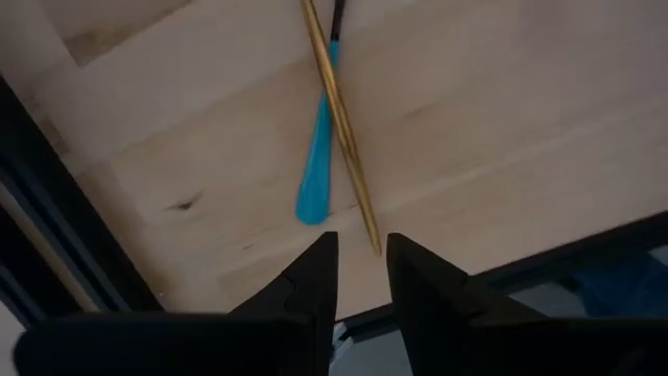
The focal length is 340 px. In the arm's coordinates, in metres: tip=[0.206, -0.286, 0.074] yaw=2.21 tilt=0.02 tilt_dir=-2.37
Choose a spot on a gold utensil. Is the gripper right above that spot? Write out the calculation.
Gold utensil: pixel (339, 115)
Spot straight below the gripper: (355, 175)
Gap right in the picture: about -0.009 m
Gap up in the picture: about 0.034 m
Picture right, in the arm's axes = (cos(yaw), sin(yaw)) = (cos(2.21), sin(2.21)) = (-0.597, 0.803)
Picture up, in the arm's axes = (-sin(yaw), cos(yaw)) = (-0.803, -0.597)
Move = gap right * picture right + gap up * picture up = -0.009 * (-0.597, 0.803) + 0.034 * (-0.803, -0.597) = (-0.022, -0.028) m
Target = tip + move = (0.206, -0.286) + (-0.022, -0.028) = (0.184, -0.314) m
Length of the move = sqrt((-0.022)^2 + (-0.028)^2) = 0.036 m
Lined up (within 0.02 m)? 0.036 >= 0.02, so no
